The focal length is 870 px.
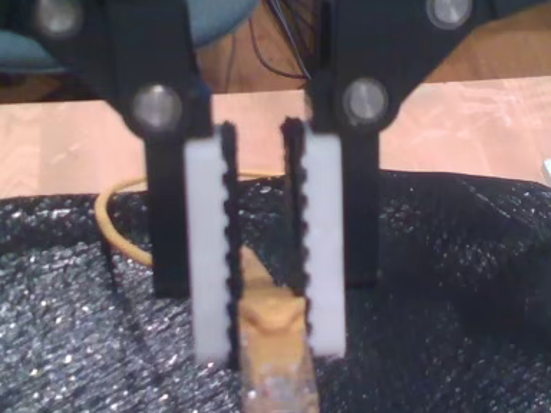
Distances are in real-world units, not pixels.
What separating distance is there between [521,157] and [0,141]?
0.39 meters

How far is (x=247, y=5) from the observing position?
51.01 inches

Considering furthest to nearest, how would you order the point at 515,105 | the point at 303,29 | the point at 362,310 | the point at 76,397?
the point at 303,29 > the point at 515,105 > the point at 362,310 > the point at 76,397

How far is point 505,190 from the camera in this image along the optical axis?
53.2cm

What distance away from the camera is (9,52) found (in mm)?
1096

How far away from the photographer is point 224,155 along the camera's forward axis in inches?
5.77

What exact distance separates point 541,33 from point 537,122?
159.0 cm

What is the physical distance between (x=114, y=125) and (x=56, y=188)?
0.240ft

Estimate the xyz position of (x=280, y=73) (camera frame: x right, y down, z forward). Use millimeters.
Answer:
(11, -295, 1955)

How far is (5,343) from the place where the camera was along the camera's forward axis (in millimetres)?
435

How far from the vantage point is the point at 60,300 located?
0.45m

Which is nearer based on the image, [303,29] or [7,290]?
[7,290]

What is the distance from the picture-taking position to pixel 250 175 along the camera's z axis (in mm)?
627

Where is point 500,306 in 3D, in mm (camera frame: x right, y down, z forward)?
(121, 54, 468)

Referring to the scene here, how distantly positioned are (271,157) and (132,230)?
0.624ft

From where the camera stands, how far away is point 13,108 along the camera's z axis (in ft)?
2.22

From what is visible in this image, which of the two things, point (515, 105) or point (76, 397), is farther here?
point (515, 105)
